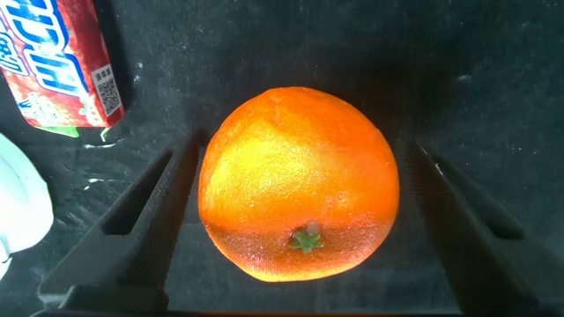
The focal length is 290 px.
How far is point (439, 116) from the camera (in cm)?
12.6
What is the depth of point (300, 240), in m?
0.09
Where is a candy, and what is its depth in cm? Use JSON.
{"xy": [55, 66], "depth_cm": 8.9}
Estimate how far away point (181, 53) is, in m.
0.11
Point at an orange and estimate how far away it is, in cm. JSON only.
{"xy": [298, 192], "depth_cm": 8.0}
